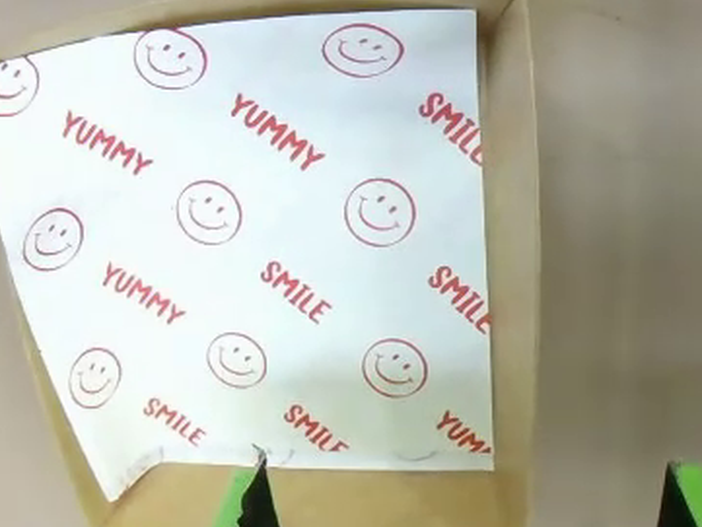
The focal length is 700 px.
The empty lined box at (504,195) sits one hundred sixty-seven millimetres from the camera.
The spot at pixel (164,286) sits one hundred eighty-nine millimetres from the camera.
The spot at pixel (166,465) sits two hundred fourteen millimetres from the camera.
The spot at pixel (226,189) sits one hundred seventy-six millimetres from the camera.
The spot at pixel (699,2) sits one hundred forty-five millimetres from the camera.
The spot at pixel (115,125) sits one hundred sixty-seven millimetres from the camera.
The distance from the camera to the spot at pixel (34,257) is one hundred seventy millimetres.
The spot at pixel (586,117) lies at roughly one hundred sixty millimetres from the camera.
